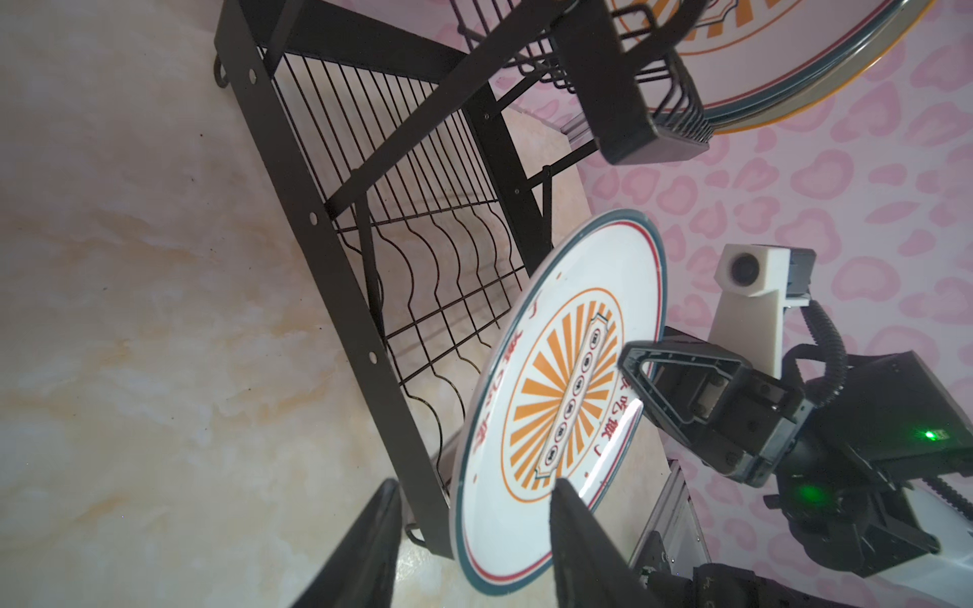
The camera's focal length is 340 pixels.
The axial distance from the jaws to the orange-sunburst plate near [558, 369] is 2.9 inches.
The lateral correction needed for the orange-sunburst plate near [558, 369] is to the right.
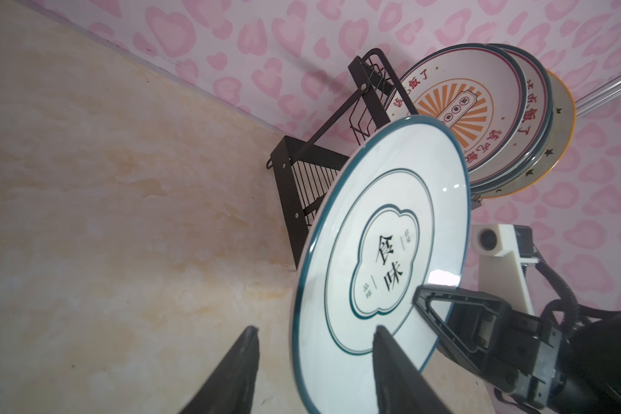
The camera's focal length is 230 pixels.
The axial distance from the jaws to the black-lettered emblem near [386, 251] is 2.9 inches.
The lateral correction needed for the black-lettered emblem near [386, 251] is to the right.
